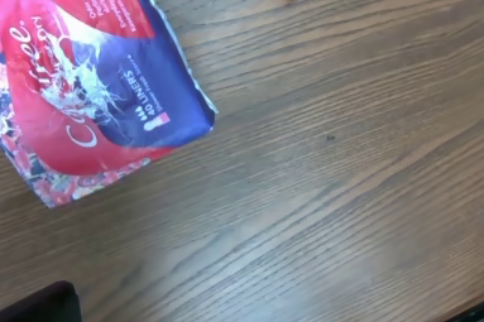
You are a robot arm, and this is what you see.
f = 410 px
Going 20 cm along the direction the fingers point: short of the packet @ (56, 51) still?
No.
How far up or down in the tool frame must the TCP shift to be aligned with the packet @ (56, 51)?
Up by 2.6 cm.
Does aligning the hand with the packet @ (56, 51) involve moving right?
No.
